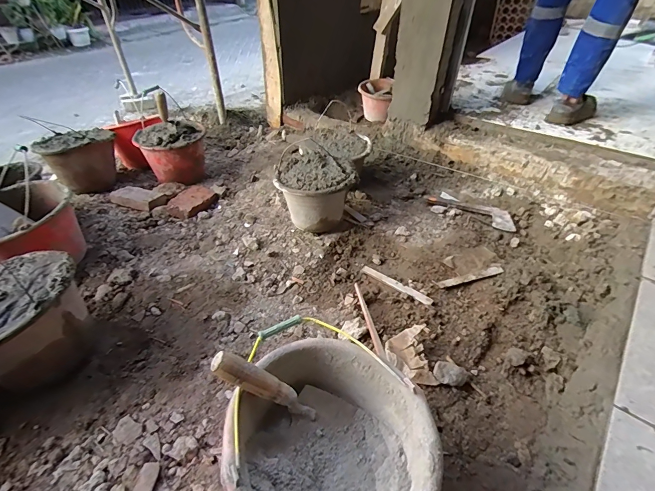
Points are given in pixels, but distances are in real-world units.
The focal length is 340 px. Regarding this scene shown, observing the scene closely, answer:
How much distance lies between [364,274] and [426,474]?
1.894 ft

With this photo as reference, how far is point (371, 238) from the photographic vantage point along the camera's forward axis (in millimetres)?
1083

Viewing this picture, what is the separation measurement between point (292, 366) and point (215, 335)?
1.061 ft

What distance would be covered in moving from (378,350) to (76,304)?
0.65m

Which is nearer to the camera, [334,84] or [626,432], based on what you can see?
[626,432]

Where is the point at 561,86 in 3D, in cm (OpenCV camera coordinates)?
(87.4, -59.5, 131.2)

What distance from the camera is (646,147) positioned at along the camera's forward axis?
1.20 meters

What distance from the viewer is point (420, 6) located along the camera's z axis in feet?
4.04

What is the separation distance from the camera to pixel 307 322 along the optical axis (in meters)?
0.84

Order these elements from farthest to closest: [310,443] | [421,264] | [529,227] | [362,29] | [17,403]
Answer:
[362,29]
[529,227]
[421,264]
[17,403]
[310,443]

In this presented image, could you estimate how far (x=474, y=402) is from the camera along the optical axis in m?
0.70

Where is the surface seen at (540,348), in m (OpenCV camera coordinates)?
(0.468, 0.227, 0.788)

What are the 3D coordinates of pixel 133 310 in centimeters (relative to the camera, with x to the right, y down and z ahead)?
(-50.9, 16.9, 88.1)

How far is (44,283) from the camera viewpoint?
0.68 metres

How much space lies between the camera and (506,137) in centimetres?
136.6

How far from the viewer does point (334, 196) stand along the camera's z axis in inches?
38.75

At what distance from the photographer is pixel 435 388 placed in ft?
2.32

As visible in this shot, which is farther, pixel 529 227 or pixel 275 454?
pixel 529 227

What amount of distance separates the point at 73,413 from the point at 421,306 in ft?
2.59

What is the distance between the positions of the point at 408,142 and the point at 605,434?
47.42 inches

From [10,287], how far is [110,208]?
0.64m

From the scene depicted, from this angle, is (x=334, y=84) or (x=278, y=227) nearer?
(x=278, y=227)

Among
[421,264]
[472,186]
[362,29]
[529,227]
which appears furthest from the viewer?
[362,29]
